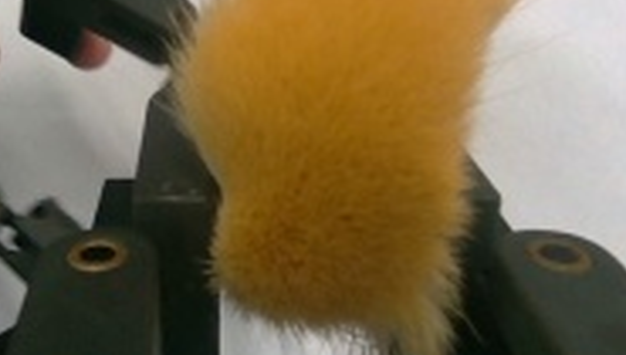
the point at (451, 312) depth from viewpoint: 3.2 inches
the point at (390, 268) depth value: 2.9 inches
the point at (177, 339)-to-point at (147, 89) depth gap: 8.4 inches
the point at (404, 204) depth estimate: 2.8 inches
farther from viewpoint the point at (21, 49) vs the point at (607, 21): the point at (21, 49)
est. distance the point at (177, 339) to the point at (21, 49): 11.0 inches
the point at (451, 312) ↔ the point at (390, 268) distance: 0.5 inches
